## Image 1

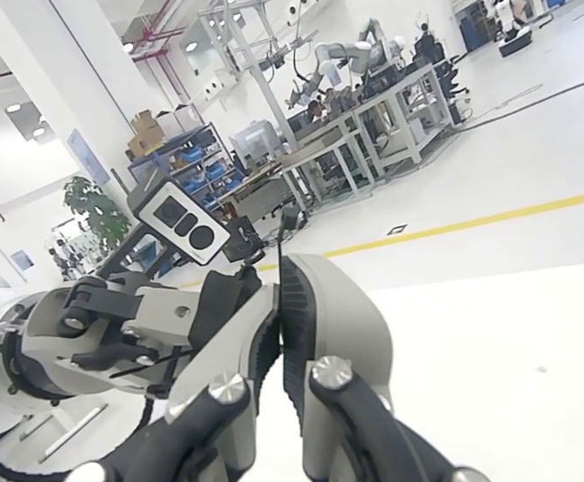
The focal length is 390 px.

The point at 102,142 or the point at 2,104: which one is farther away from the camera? point at 2,104
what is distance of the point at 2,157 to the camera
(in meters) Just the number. 6.34
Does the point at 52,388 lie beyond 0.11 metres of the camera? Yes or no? yes
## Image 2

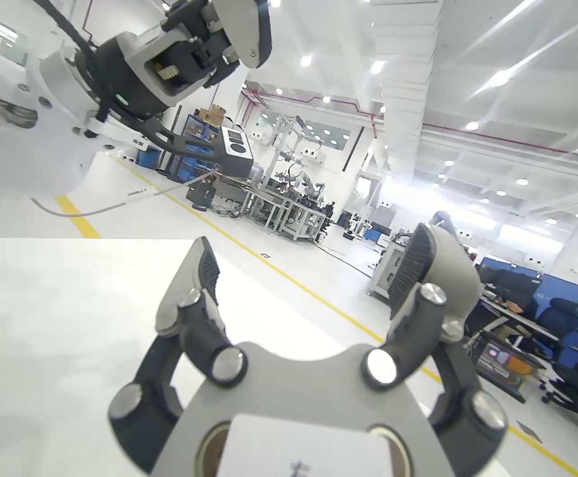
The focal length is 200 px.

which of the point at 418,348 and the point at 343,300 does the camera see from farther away point at 343,300
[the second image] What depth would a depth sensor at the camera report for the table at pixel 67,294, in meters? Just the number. 0.34
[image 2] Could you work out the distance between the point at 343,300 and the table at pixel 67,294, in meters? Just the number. 2.55
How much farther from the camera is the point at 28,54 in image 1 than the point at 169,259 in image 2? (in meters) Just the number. 3.76
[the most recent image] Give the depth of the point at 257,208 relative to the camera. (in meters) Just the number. 4.43
